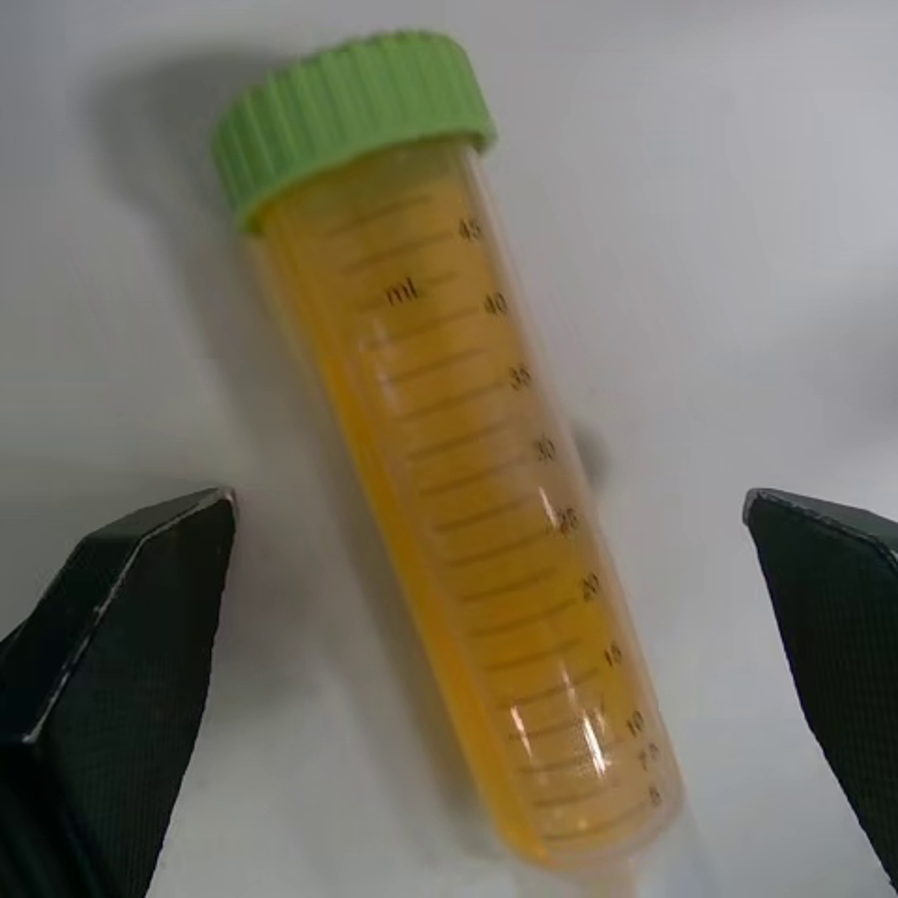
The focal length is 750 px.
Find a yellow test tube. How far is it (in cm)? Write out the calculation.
Position in the image: (463, 562)
Edge pixels: (319, 53), (621, 857)
Span in the image = √((621 - 319)² + (857 - 53)²) = 859 px
Real span ≈ 12.0 cm
Depth = focal length · real span / span in the image = 750 · 12.0 / 859 = 10.5 cm
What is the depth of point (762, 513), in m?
0.10
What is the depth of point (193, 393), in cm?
11.2
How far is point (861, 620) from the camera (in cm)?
7.4
